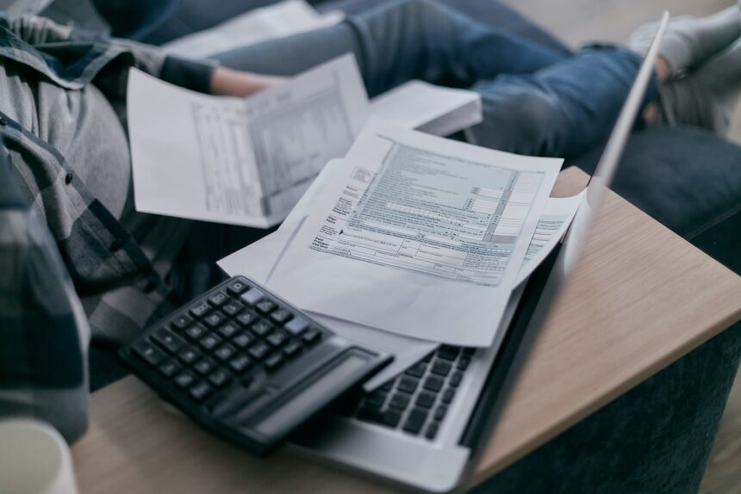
The laptop keyboard at (418, 393): less than 1.7m from camera? True or false?

true

The black calculator at (249, 364) — depth (metres)? Just the number.

0.775

Distance of the laptop keyboard at (418, 393) relative to the tax form at (417, 236) (metres)? Just the number.

0.156

camera to the tax form at (417, 236) distance pls
Give it in metres. Just the number.

0.880

Range to the spot at pixel (63, 87) (metres)? Just the number.

1.103

What is the distance between the camera and the spot at pixel (576, 122) (metres)? Just the number.

1.239

depth of the spot at pixel (98, 297)
Give it in metres. Just the number.

1.036

How far away does the spot at pixel (246, 128) sit from the point where this was shot (metres)? Just the number.

1.186

